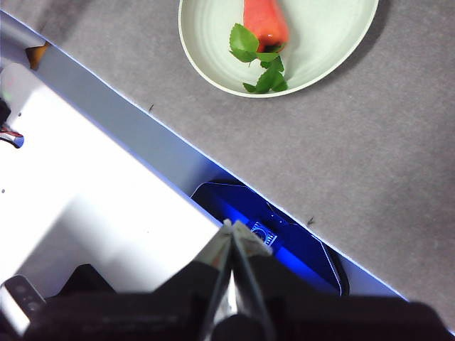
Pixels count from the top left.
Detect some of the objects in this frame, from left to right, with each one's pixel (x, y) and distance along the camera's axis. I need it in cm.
1. green leaf: [242, 38]; 27.2 cm
2. green leaf: [245, 56]; 28.4 cm
3. green leaf: [251, 89]; 32.2 cm
4. green leaf: [264, 57]; 29.4 cm
5. red pepper: [265, 19]; 30.6 cm
6. green leaf: [265, 82]; 31.1 cm
7. green leaf: [279, 84]; 31.4 cm
8. light green plate: [323, 33]; 31.8 cm

